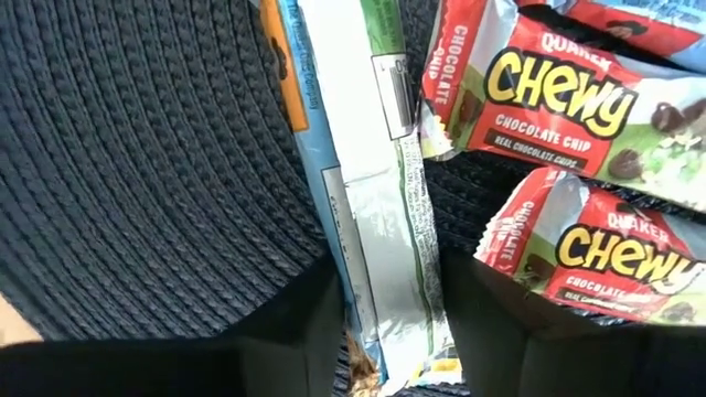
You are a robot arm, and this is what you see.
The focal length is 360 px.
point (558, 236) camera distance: 9.3 centimeters
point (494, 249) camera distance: 9.6 centimeters
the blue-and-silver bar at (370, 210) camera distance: 8.9 centimeters
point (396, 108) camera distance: 8.6 centimeters
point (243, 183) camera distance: 10.0 centimeters
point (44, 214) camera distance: 10.1 centimeters
